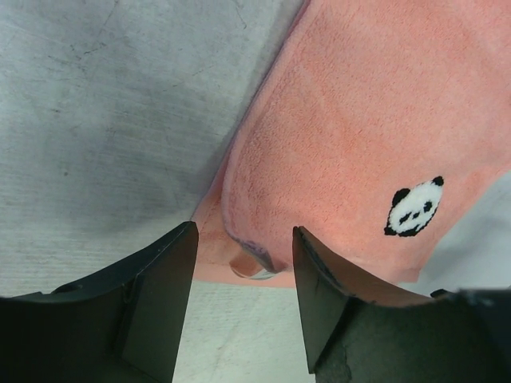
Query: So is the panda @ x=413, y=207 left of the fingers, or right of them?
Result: right
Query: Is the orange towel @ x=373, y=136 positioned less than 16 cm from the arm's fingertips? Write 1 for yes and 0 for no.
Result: 1
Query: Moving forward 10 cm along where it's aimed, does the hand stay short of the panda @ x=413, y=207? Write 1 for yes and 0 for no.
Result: 0
